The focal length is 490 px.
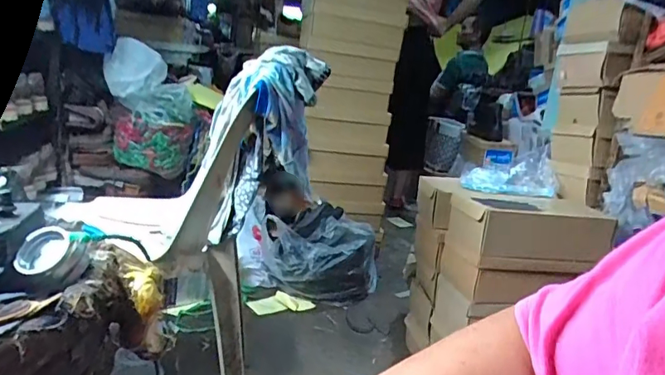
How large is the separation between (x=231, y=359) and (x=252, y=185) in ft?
1.231

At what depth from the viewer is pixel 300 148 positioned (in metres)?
0.930

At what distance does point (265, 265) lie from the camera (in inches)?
63.55

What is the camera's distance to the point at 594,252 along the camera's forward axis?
1090mm

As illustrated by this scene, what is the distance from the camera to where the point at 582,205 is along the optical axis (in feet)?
4.005

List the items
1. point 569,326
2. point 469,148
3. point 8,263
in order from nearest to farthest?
1. point 569,326
2. point 8,263
3. point 469,148

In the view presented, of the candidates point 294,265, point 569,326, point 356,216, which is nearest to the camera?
point 569,326

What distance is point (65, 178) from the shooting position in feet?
5.335

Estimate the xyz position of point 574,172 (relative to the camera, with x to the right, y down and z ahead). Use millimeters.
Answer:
(629, -40, 1287)

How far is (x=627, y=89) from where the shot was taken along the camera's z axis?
3.359ft

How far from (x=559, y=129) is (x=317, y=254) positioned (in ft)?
2.617

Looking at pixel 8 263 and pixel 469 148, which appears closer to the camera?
pixel 8 263

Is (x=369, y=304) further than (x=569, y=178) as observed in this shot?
Yes

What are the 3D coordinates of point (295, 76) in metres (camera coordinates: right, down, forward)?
(-0.065, -0.196, 0.875)

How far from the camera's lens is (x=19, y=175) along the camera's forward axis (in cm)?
123.8

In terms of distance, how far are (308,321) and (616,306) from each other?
1310 mm

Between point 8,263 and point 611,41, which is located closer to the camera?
point 8,263

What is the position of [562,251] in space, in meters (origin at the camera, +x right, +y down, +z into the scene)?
(0.497, 0.139, 1.068)

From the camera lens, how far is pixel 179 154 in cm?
172.0

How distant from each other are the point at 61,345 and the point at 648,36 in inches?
49.82

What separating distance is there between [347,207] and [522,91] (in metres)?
1.348

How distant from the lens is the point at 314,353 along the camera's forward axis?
1316 millimetres

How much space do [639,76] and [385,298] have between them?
3.292 ft
